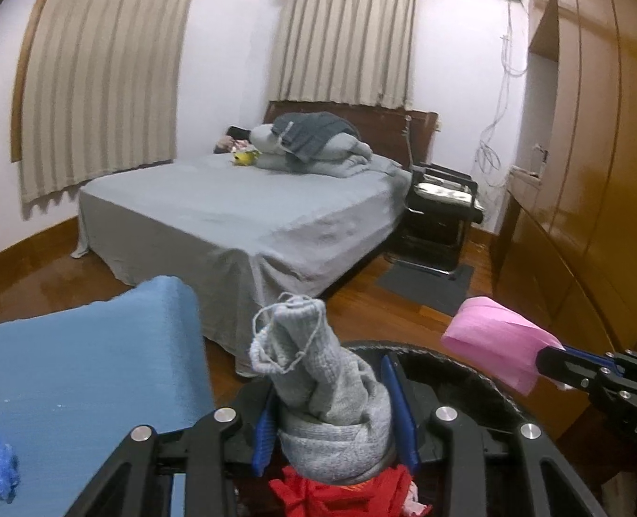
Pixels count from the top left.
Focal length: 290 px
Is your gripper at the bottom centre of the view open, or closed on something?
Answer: Closed on the grey sock
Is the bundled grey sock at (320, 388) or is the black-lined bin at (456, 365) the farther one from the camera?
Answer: the black-lined bin
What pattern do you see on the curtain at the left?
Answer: It has vertical stripes.
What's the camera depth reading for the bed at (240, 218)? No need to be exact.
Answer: Approximately 34 inches.
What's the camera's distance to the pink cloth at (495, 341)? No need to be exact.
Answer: Roughly 6 inches.
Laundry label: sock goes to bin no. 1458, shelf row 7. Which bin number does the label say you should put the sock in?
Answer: The label says the sock goes to bin no. 1458.
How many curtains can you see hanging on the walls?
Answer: Two curtains
